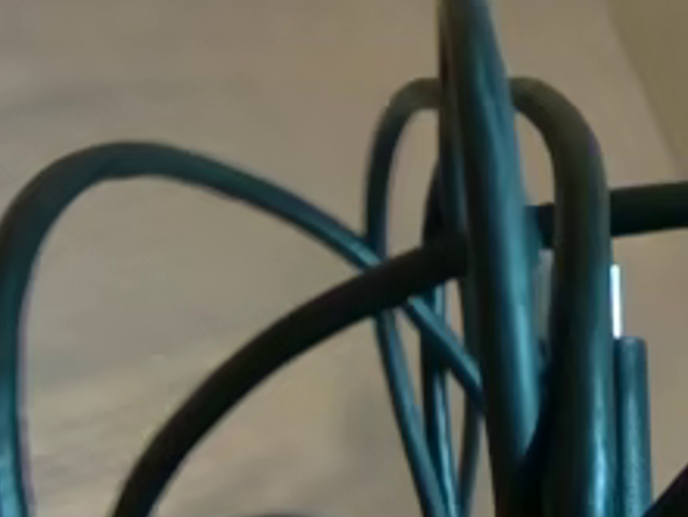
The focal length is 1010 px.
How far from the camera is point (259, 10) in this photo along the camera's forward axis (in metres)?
0.542

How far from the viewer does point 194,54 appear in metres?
0.497

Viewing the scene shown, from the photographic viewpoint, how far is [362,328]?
506 millimetres

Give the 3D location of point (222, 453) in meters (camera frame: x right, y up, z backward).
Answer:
(-0.045, -0.078, -0.426)

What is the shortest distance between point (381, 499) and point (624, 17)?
0.588 metres

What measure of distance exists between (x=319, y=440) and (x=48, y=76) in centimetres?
18.5

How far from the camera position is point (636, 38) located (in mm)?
895

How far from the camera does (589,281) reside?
0.086 metres

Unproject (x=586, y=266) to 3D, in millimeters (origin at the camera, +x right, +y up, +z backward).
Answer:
(21, -1, -86)

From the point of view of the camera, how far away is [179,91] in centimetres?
48.2

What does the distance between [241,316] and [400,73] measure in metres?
0.221

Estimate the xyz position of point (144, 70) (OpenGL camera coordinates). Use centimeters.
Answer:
(-8.2, 8.1, -47.2)

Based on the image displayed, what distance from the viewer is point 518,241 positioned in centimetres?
8.9

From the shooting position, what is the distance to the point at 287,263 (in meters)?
0.490

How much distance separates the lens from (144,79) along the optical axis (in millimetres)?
469
